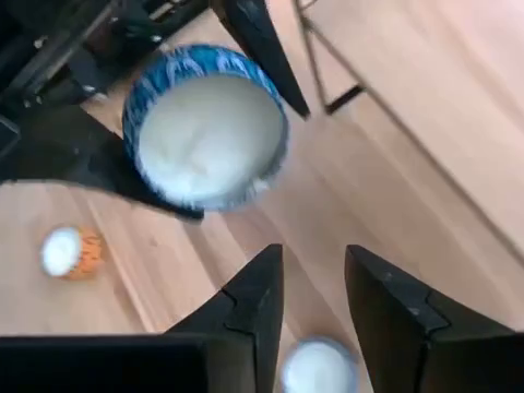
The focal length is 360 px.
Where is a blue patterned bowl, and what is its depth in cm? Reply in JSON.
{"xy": [195, 61], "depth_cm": 11.8}
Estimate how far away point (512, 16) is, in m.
0.22
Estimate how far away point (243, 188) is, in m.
0.14
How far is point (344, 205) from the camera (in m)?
0.36
